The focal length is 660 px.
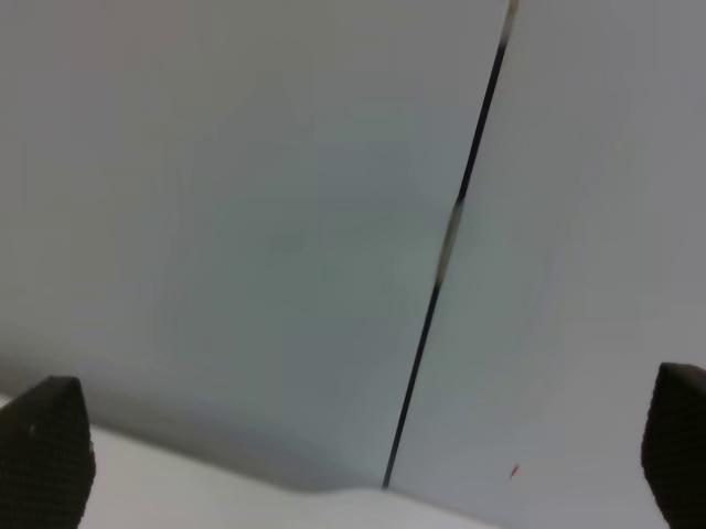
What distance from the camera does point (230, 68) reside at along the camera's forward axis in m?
0.333

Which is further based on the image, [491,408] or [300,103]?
[491,408]

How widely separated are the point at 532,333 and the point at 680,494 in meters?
0.254

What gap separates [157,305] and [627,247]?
0.275m

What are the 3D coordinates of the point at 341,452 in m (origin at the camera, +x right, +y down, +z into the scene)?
(-0.006, 0.123, 0.446)

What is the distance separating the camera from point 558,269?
340mm

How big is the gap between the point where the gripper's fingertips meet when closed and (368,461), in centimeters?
33.8

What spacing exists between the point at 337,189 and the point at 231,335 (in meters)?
0.128

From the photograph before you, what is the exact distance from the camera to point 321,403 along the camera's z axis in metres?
0.427

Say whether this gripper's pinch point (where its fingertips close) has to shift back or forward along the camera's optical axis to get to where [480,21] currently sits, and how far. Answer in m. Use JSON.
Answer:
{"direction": "forward", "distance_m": 0.172}

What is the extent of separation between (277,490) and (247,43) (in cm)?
27.4

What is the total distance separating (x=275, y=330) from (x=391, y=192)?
4.80 inches

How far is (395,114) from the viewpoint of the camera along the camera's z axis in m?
0.321

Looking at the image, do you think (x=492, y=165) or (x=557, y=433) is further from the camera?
(x=557, y=433)

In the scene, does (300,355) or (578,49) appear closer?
(578,49)

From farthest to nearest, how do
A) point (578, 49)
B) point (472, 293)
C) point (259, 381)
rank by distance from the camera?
point (259, 381) > point (472, 293) > point (578, 49)

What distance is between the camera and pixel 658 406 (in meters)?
0.119

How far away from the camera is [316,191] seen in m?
0.354

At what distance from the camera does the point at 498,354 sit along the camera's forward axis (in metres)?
0.374

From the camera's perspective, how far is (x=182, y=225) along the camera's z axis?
1.269 ft

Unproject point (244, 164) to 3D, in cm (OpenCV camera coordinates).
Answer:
(-5.7, -5.6, 35.8)

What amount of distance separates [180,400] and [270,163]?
0.191m

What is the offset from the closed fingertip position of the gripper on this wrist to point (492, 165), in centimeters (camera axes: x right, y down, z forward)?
(6.4, -8.0, 20.2)

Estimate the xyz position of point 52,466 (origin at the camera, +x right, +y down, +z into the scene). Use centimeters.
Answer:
(-4.6, 3.1, 10.4)

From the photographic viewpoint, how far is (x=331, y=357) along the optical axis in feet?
1.334

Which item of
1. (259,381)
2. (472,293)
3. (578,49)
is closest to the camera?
(578,49)

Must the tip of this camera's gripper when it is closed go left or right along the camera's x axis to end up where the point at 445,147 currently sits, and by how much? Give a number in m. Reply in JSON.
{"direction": "right", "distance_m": 0.041}
